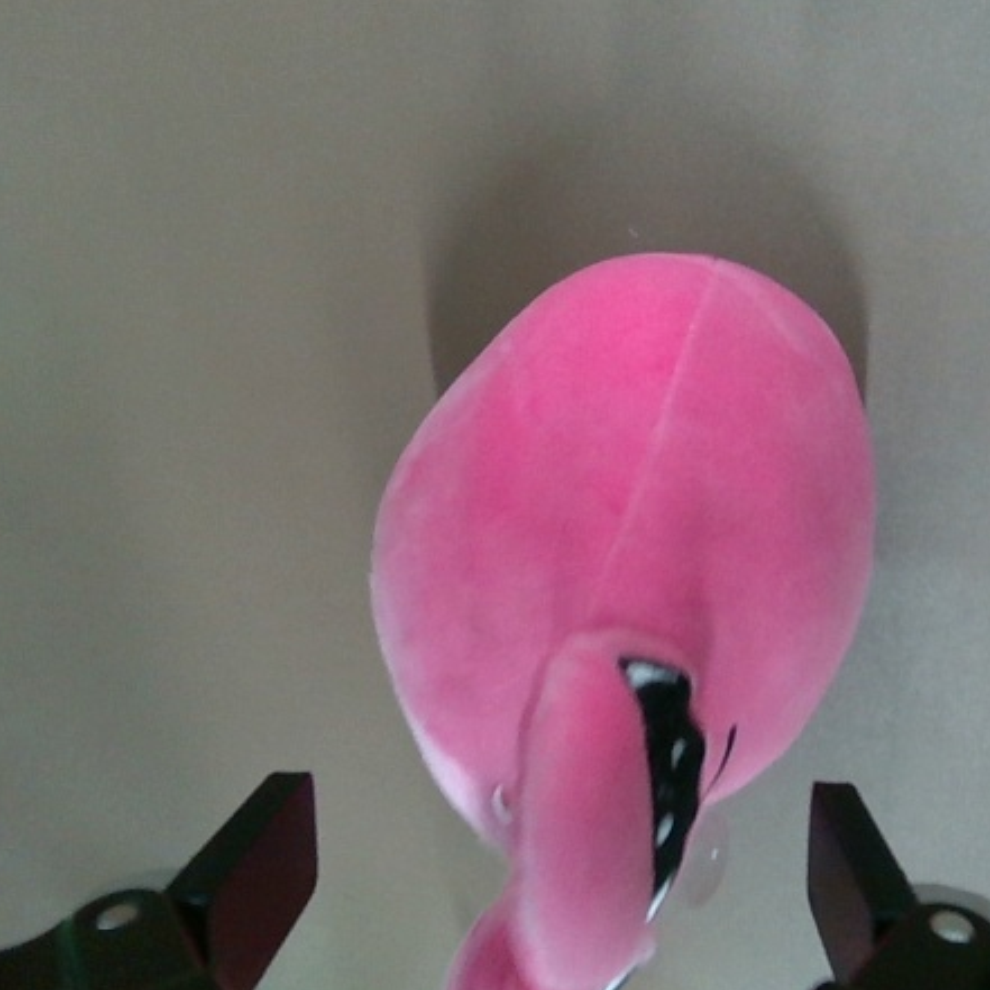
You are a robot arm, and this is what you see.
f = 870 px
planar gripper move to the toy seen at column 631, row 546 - 1.3 centimeters right, then 5.3 centimeters up
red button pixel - No red button in view
